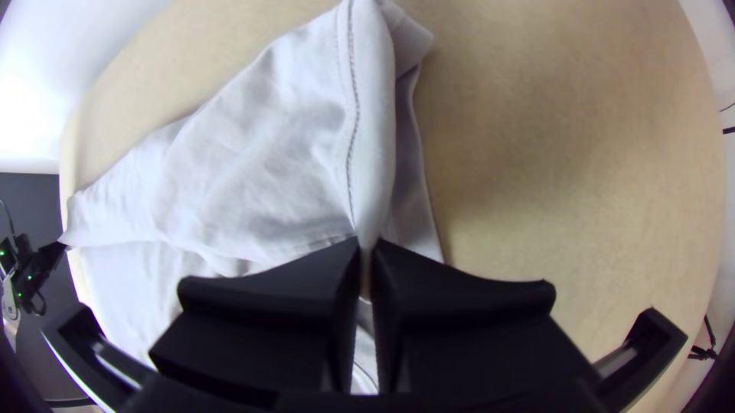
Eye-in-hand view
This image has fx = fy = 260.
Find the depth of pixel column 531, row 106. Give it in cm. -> Looks like 10.3 centimeters.
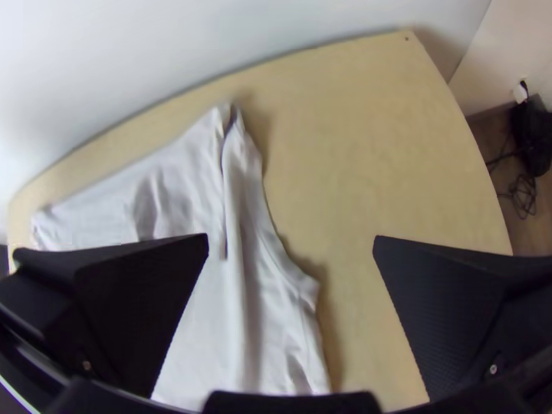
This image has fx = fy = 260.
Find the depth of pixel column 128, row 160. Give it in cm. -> Looks like 40.0 centimeters.
